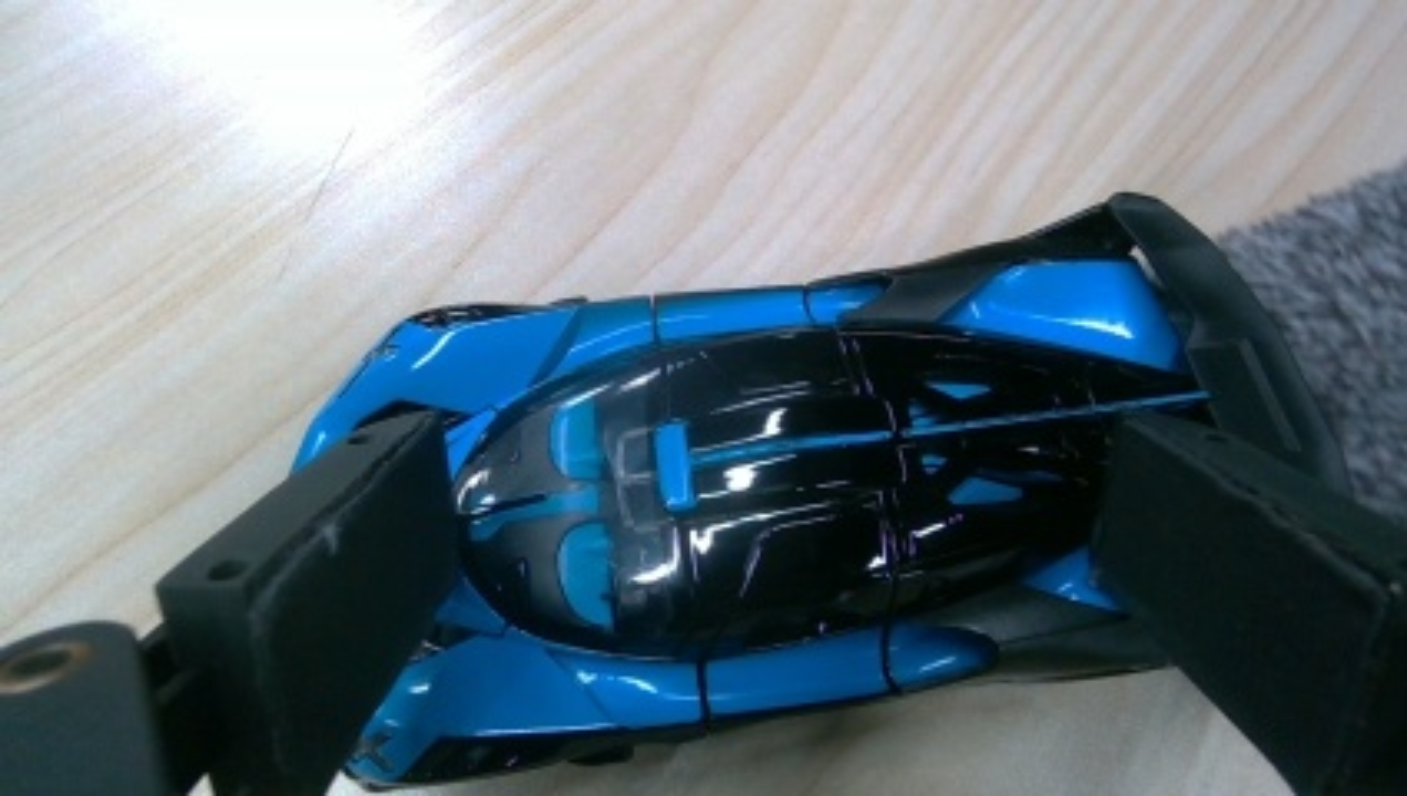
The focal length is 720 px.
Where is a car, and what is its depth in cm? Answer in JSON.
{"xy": [778, 472], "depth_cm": 9.2}
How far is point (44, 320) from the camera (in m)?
0.137
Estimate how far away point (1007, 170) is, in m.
0.156
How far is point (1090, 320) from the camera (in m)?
0.109
